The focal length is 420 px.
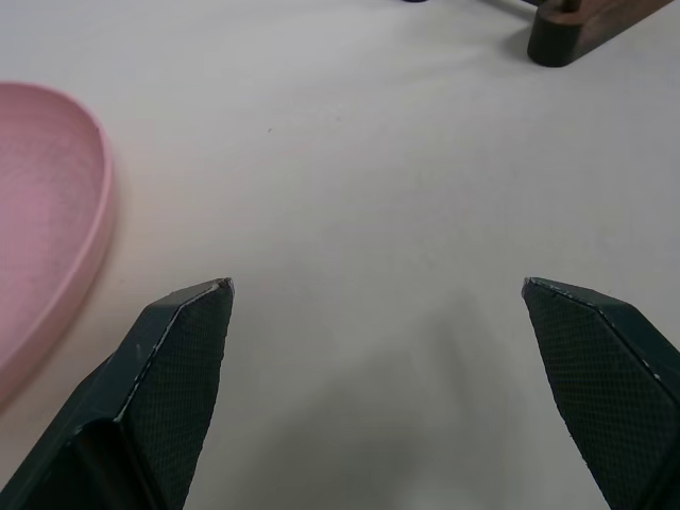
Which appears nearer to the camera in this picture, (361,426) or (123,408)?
(123,408)

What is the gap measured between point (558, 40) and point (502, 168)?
0.249 ft

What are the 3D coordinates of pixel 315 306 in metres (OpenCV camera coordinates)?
(-0.008, 0.016, 0.135)

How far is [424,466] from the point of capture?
0.343ft

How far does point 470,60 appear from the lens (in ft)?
0.67

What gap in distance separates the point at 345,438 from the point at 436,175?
4.03 inches

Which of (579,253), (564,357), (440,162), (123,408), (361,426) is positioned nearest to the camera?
(123,408)

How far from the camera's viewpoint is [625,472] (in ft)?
0.22

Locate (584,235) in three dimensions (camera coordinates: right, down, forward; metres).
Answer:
(0.082, -0.008, 0.140)

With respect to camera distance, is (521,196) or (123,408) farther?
(521,196)

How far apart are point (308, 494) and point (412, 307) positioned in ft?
0.20

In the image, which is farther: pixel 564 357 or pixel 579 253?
pixel 579 253

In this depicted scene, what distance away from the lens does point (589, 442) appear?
76 mm

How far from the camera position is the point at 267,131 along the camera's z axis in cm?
18.9

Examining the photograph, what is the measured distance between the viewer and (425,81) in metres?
0.20

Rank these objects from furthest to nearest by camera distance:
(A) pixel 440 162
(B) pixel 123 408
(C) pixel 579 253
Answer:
(A) pixel 440 162 → (C) pixel 579 253 → (B) pixel 123 408

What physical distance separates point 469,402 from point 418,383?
1.4 cm

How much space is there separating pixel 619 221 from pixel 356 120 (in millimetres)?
110

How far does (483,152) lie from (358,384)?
10.6 cm

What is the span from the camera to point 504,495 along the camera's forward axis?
9.6cm

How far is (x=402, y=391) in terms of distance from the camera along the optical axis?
11.7 cm

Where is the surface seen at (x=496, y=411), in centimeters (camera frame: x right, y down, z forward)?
(4.0, 4.0, 10.8)

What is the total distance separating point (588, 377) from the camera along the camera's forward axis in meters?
0.08
